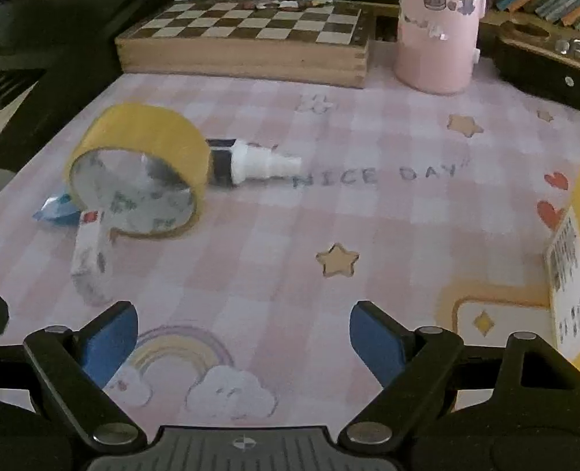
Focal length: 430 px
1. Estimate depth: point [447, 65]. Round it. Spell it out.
Thirty-eight centimetres
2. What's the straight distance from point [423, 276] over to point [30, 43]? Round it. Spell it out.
Fifty-six centimetres
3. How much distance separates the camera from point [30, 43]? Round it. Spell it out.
Forty-seven centimetres
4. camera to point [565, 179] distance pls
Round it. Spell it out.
Thirty-one centimetres
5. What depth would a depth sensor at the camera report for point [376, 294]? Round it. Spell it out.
Twenty-five centimetres
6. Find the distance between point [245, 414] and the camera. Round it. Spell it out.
Twenty centimetres
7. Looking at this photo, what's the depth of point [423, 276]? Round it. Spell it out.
Twenty-five centimetres
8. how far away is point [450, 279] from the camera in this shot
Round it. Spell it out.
Twenty-five centimetres
